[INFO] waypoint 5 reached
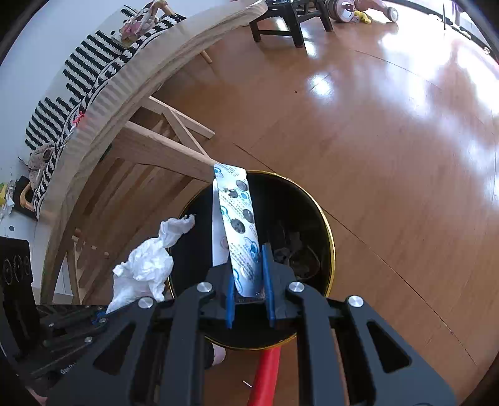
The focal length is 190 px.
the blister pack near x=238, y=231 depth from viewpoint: 0.121 meters
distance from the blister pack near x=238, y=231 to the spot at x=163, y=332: 0.076 meters
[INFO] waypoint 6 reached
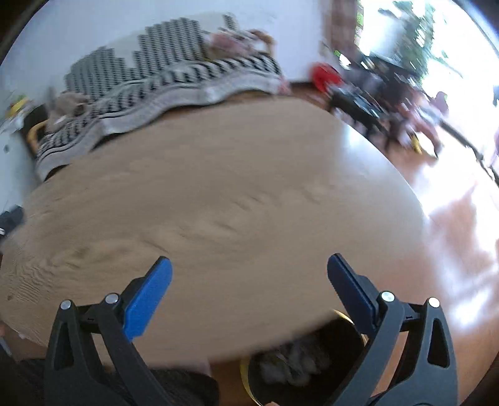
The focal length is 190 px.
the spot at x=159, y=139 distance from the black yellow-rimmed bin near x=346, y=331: 0.474 meters
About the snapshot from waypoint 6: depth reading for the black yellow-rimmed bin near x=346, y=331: 0.135 meters
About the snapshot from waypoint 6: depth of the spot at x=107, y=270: 0.189 meters
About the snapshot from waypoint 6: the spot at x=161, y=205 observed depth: 0.256 meters
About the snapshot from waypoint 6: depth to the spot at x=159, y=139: 0.386 meters
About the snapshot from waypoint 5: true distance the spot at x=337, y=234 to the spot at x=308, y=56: 0.877 meters
